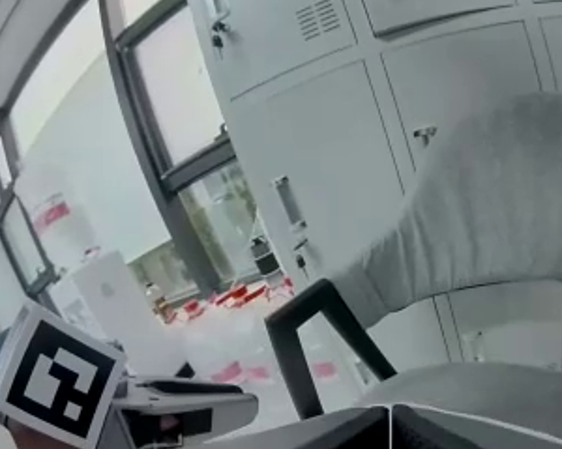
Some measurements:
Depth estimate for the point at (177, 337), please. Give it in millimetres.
1202 mm
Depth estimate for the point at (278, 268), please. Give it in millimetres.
1288 mm
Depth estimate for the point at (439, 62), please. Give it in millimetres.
409 mm
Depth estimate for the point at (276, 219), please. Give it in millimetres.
611 mm
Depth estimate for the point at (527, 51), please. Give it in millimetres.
335 mm
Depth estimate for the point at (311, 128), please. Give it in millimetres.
531 mm
